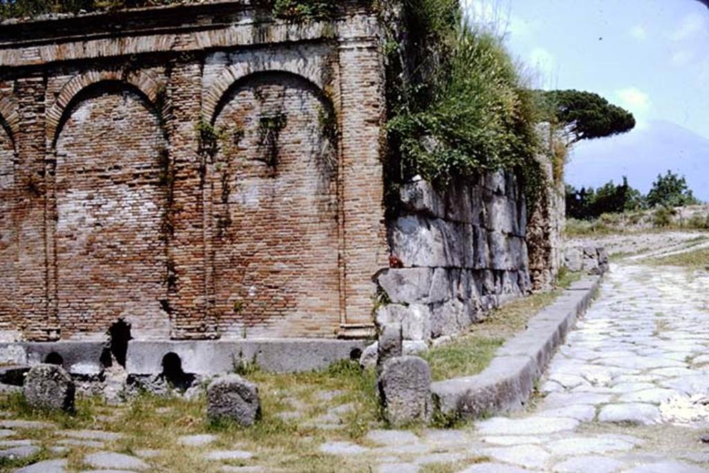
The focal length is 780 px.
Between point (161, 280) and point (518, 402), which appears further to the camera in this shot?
point (161, 280)

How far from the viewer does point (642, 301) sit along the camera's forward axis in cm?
1505

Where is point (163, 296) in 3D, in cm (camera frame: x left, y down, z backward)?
(267, 83, -1089)

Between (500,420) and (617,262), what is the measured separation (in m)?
23.5

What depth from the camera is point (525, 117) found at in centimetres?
1302

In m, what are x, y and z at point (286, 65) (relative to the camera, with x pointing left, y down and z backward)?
(0.92, -2.30, -10.47)

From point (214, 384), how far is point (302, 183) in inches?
162

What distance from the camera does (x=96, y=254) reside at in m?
11.3

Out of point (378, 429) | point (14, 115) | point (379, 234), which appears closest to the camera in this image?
point (378, 429)

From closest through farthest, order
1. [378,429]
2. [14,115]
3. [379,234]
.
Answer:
1. [378,429]
2. [379,234]
3. [14,115]

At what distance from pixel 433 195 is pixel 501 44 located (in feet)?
13.8

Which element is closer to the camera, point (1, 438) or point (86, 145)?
point (1, 438)

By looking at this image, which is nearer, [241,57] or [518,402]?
[518,402]

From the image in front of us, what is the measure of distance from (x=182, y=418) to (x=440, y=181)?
4.66 meters

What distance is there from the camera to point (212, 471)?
527 cm

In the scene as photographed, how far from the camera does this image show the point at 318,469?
17.1ft

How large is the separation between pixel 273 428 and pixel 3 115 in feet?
25.0

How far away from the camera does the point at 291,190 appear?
10.4 m

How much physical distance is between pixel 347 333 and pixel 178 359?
97.3 inches

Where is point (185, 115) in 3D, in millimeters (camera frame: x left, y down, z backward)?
(2351, -1683, -10805)

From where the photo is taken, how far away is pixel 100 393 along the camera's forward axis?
1084 centimetres

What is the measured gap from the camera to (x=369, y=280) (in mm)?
9875

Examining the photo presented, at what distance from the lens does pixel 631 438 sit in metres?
5.73
